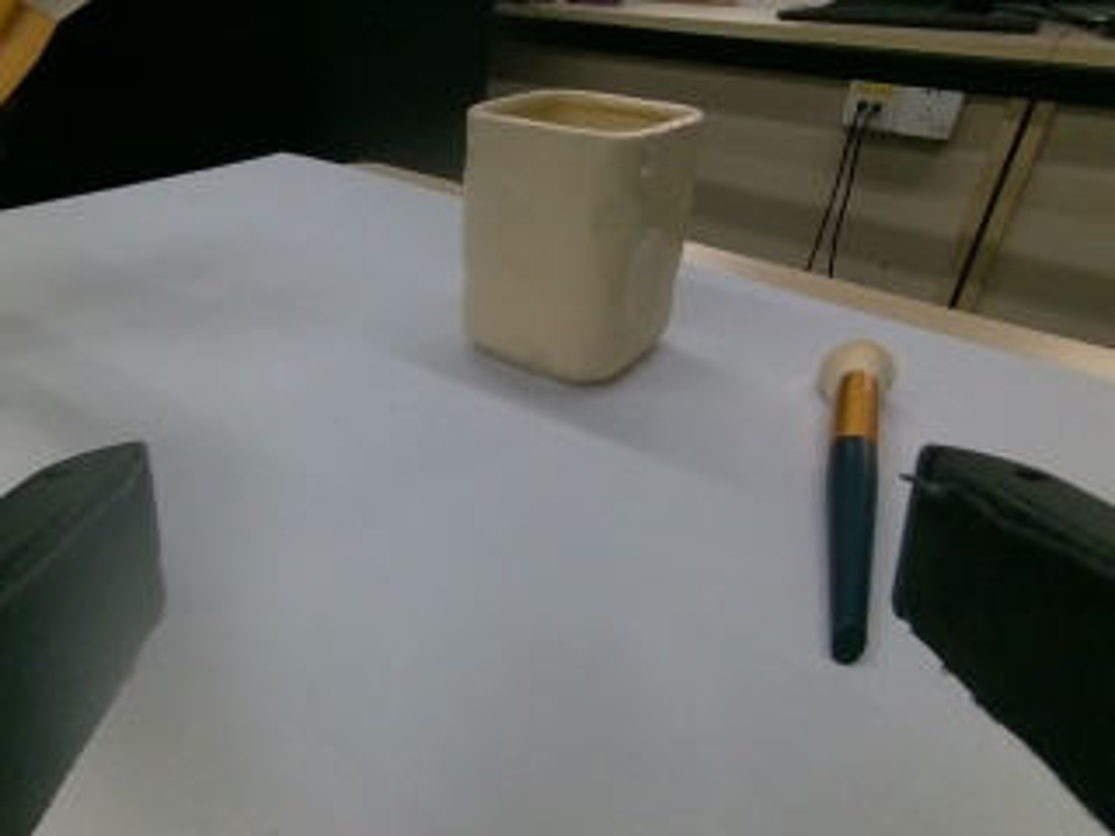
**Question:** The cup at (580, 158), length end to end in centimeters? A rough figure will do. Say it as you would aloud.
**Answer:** fourteen centimetres

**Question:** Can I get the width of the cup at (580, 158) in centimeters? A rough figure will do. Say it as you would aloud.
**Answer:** nine centimetres

